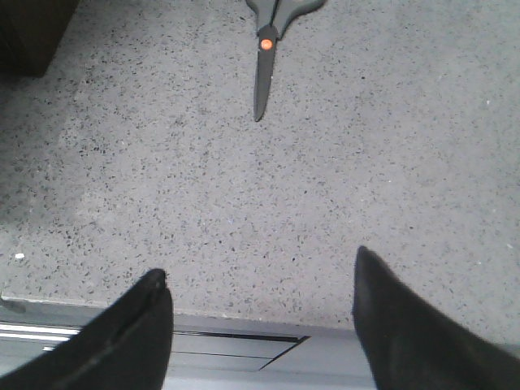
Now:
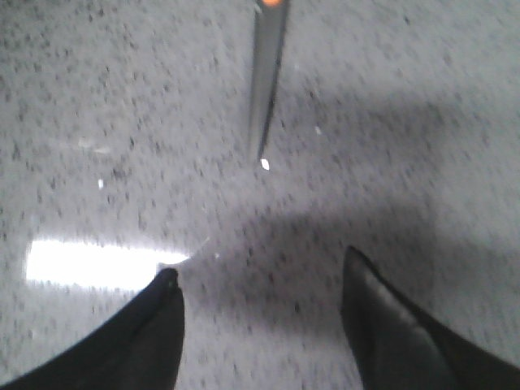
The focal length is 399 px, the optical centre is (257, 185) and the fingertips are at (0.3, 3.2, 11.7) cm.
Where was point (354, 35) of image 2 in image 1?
[312, 66]
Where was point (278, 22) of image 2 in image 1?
[270, 58]
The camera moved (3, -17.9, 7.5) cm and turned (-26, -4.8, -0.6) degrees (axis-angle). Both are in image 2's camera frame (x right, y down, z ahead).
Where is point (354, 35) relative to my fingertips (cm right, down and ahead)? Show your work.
In image 1: (312, 66)
Lens distortion: small
Without the rotation = (312, 66) rotated by (26, 4.8, 0.6) degrees = (372, -186)
Shift in y = -186 - 35 = -221 px
Pixels from centre = -186 - 185 = -371 px
Depth = (focal length * move down - pixels from centre * move ahead) / shift = (399 * (-17.9) - (-371) * 7.5) / (-221) = (-7142.1 - (-2782.5)) / (-221) = -4359.6 / (-221) = 19.7 cm
Right of the camera = (x - centre x) * depth / focal length = (354 - 257) * 19.7 / 399 = 4.8 cm
Down from the camera = (y - centre y) * depth / focal length = (35 - 185) * 19.7 / 399 = -7.4 cm
From the fingertips = (right, down, depth) - fingertips = (4.8, -7.4, 19.7) - (0.3, 3.2, 11.7) = (4.5, -10.6, 8.0) cm
Between the fingers? no
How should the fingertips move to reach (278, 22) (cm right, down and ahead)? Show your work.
In image 1: (270, 58)
Lens distortion: small
Without the rotation = (270, 58) rotated by (26, 4.8, 0.6) degrees = (317, -198)
Shift in y = -198 - 22 = -220 px
Pixels from centre = -198 - 185 = -383 px
Depth = (focal length * move down - pixels from centre * move ahead) / shift = (399 * (-17.9) - (-383) * 7.5) / (-220) = (-7142.1 - (-2872.5)) / (-220) = -4269.6 / (-220) = 19.4 cm
Right of the camera = (x - centre x) * depth / focal length = (278 - 257) * 19.4 / 399 = 1.0 cm
Down from the camera = (y - centre y) * depth / focal length = (22 - 185) * 19.4 / 399 = -7.9 cm
From the fingertips = (right, down, depth) - fingertips = (1.0, -7.9, 19.4) - (0.3, 3.2, 11.7) = (0.7, -11.1, 7.7) cm
Between the fingers? no
